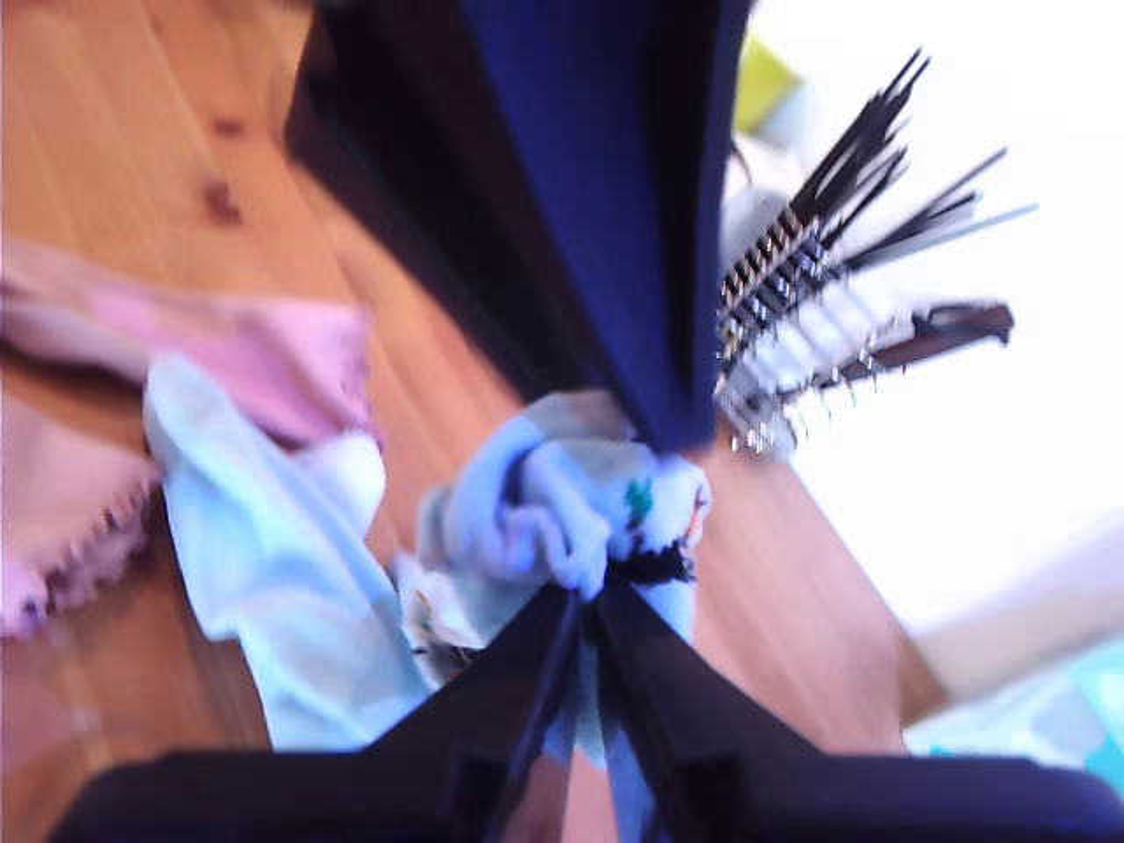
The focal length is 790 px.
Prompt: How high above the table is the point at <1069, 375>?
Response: 209 millimetres

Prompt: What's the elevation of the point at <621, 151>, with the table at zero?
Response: 255 millimetres

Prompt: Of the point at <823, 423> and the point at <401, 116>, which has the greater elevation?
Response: the point at <401, 116>

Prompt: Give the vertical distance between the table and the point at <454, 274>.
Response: 220 millimetres

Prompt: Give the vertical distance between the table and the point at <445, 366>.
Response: 0 millimetres

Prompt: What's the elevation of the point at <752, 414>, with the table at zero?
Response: 27 millimetres

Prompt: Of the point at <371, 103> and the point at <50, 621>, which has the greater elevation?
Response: the point at <371, 103>

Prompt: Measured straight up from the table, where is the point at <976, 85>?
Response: 285 millimetres

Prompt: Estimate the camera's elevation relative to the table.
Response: 288 millimetres

